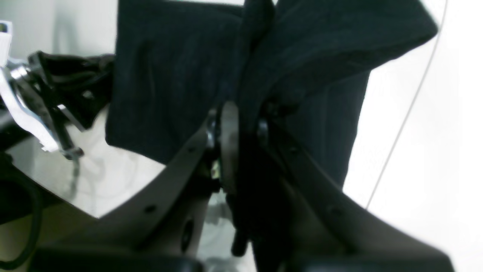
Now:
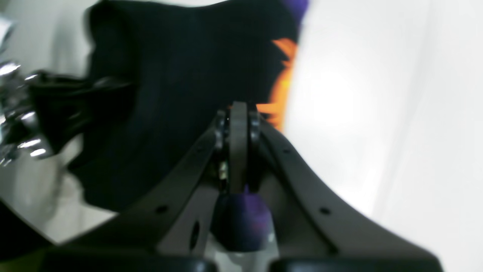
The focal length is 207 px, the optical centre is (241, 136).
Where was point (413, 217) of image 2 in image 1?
[389, 214]
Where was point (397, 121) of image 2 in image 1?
[390, 133]
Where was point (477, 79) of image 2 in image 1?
[467, 103]
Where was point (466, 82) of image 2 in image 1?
[457, 105]
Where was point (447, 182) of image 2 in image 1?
[422, 188]
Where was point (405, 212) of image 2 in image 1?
[383, 209]
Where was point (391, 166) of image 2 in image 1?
[378, 171]
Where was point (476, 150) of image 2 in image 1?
[452, 165]
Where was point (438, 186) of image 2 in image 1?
[414, 191]
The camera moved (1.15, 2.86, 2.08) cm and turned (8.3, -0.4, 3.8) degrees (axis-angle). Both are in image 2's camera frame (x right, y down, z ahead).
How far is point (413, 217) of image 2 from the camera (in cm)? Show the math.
In image 1: (389, 214)
Lens distortion: small
Without the rotation = (389, 214) rotated by (-8.3, 0.4, -3.8) degrees = (407, 240)
Shift in y = 240 - 217 = 23 px
Pixels from centre = 240 - 136 = 104 px
Depth = (focal length * move down - pixels from centre * move ahead) / shift = (207 * 2.86 - 104 * 2.08) / 23 = (592.02 - 216.32) / 23 = 375.7 / 23 = 16.3 cm
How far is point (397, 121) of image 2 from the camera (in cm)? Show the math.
In image 1: (390, 133)
Lens distortion: small
Without the rotation = (390, 133) rotated by (-8.3, 0.4, -3.8) degrees = (393, 153)
Shift in y = 153 - 121 = 32 px
Pixels from centre = 153 - 136 = 17 px
Depth = (focal length * move down - pixels from centre * move ahead) / shift = (207 * 2.86 - 17 * 2.08) / 32 = (592.02 - 35.36) / 32 = 556.66 / 32 = 17.4 cm
